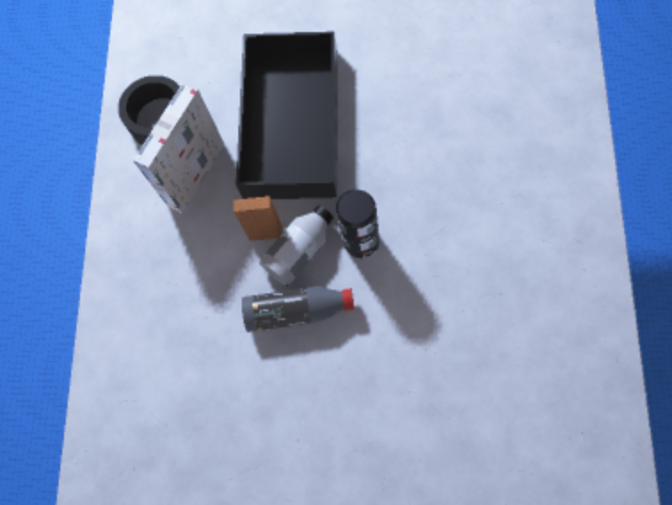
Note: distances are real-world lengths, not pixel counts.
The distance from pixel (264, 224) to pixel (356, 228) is 15.3cm.
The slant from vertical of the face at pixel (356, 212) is 89°.
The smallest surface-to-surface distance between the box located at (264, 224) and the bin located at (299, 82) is 4.4cm.
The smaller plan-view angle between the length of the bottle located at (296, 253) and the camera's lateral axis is 51°.
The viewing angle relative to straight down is 20°.
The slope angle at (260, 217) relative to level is 89°.
